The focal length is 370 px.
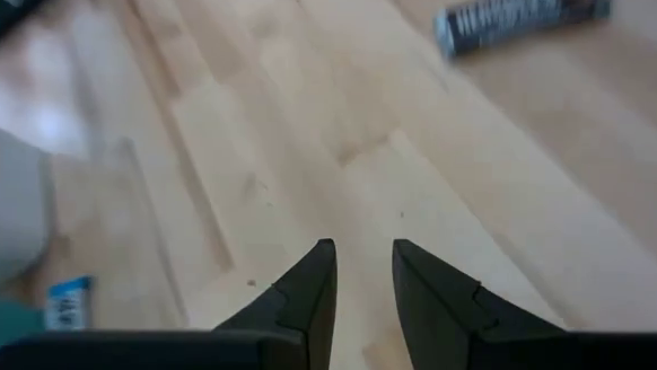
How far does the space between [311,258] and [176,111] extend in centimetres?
24.3

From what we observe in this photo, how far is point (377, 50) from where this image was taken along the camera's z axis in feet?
0.786

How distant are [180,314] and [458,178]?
0.185 m

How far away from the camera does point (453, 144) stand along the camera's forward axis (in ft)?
0.654

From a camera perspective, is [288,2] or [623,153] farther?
[288,2]

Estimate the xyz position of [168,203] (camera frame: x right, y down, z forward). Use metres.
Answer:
(-0.114, 0.013, 0.261)

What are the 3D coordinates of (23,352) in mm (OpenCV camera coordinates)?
(-30, 16, 36)

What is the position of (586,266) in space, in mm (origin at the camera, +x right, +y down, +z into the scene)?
(114, 36, 159)

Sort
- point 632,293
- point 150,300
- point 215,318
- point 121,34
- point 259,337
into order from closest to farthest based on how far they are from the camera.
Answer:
point 259,337 < point 632,293 < point 215,318 < point 150,300 < point 121,34

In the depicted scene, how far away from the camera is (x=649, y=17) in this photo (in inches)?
7.25

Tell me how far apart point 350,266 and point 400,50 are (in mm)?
139

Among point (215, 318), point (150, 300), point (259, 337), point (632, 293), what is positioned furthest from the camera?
point (150, 300)

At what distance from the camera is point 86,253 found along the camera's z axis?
27.3 centimetres

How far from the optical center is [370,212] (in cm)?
20.4

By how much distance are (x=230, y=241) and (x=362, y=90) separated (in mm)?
127

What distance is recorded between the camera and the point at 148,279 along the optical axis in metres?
0.244

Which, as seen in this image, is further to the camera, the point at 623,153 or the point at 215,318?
the point at 215,318

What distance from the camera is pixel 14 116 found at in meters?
0.377

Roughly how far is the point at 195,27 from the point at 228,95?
9.1 cm

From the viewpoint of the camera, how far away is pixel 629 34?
0.185 meters

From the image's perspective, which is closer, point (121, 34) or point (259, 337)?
point (259, 337)

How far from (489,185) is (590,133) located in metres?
0.053

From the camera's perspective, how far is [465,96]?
206 millimetres
